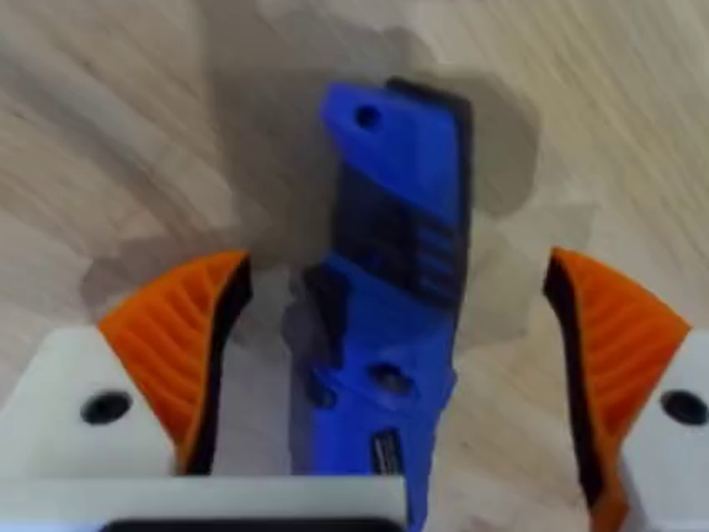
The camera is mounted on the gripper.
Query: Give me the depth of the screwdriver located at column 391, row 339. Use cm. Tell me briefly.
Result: The depth is 16.2 cm.
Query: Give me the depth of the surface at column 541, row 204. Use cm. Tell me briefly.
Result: The depth is 22.4 cm.
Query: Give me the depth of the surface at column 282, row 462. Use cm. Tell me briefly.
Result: The depth is 25.1 cm.
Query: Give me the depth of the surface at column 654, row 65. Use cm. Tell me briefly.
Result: The depth is 20.8 cm.
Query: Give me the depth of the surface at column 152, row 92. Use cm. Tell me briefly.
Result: The depth is 17.0 cm.
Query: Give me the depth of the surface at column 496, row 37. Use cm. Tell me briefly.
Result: The depth is 18.8 cm.
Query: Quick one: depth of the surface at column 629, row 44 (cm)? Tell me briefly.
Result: Somewhere near 20.1 cm.
